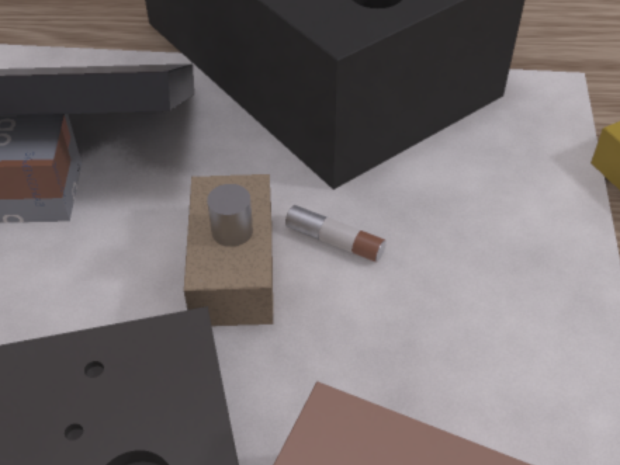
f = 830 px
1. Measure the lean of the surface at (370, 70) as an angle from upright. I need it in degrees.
0 deg
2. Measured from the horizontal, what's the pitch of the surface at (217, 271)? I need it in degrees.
0 deg
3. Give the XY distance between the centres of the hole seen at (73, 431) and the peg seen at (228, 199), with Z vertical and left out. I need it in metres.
0.10 m
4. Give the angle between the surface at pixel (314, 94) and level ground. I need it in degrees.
90 deg
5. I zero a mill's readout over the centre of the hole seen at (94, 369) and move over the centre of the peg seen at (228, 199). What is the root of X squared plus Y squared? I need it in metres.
0.08 m
